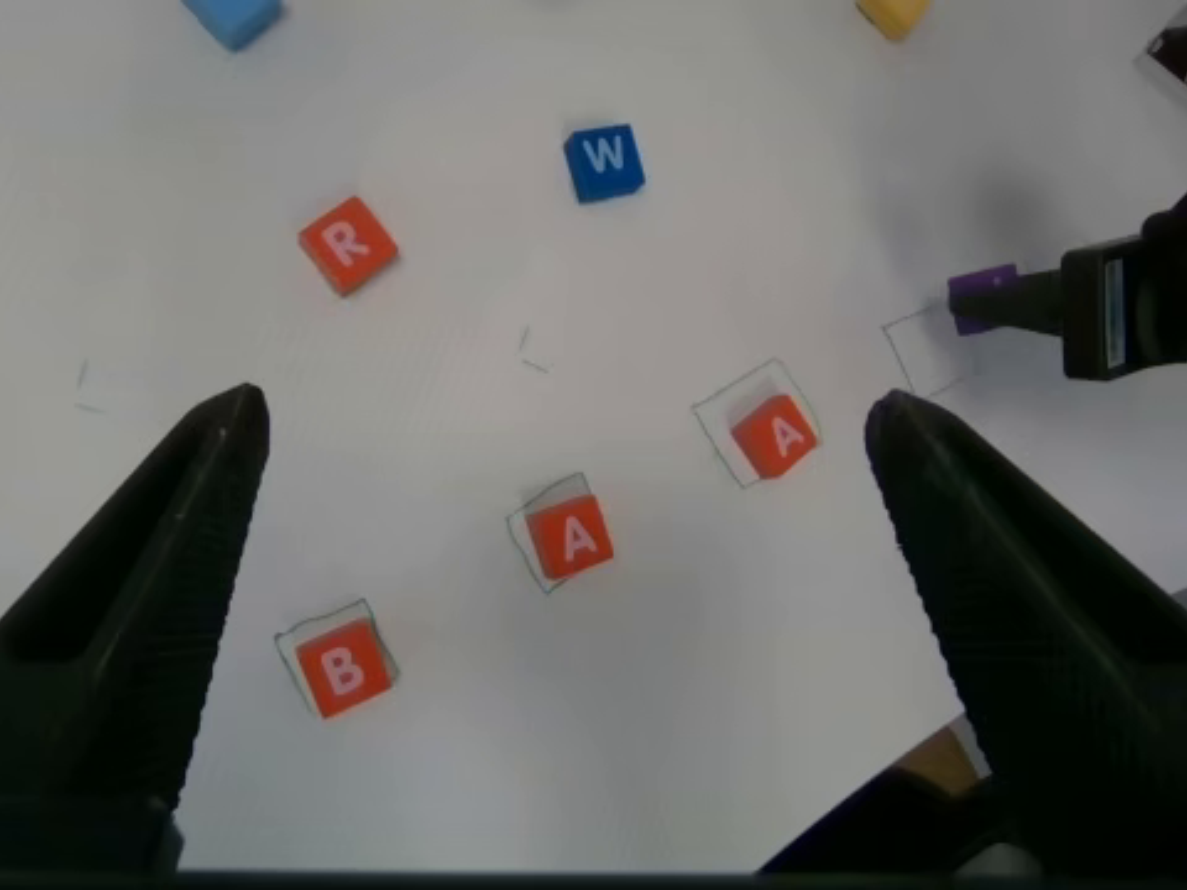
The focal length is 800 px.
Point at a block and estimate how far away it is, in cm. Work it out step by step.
Location: (599, 149)
Endpoints: (596, 130), (613, 197)
Apparent size = √((613 - 596)² + (197 - 130)²) = 69 px
Actual size ≈ 3.1 cm
Distance from the camera = focal length · actual size / apparent size = 800 · 3.1 / 69 = 35.9 cm
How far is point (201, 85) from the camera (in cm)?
33.6
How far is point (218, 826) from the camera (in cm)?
31.3
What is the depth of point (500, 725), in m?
0.346
